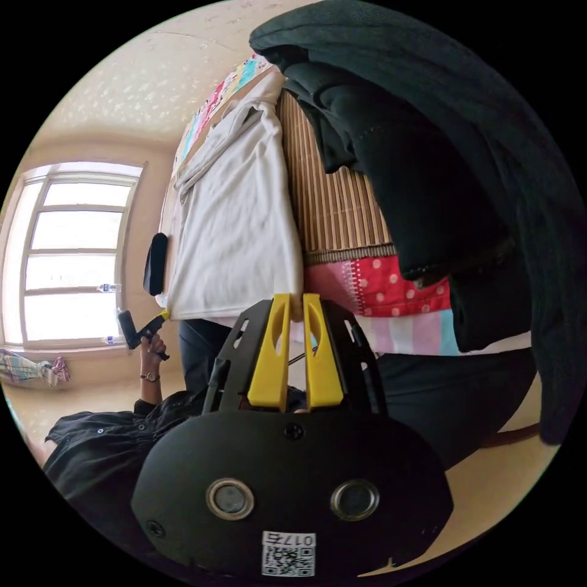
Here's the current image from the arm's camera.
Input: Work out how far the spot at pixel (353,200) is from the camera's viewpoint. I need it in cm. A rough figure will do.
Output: About 18 cm from the camera.
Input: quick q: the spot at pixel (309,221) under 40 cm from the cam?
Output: Yes.
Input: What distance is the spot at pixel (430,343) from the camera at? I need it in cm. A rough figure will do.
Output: Close to 16 cm.
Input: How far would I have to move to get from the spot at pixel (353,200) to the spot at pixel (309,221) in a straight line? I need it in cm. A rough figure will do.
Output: Just about 6 cm.
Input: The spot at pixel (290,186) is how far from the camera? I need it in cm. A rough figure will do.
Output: Estimated at 24 cm.
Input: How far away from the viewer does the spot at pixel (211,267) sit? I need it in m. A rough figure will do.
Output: 0.37 m.
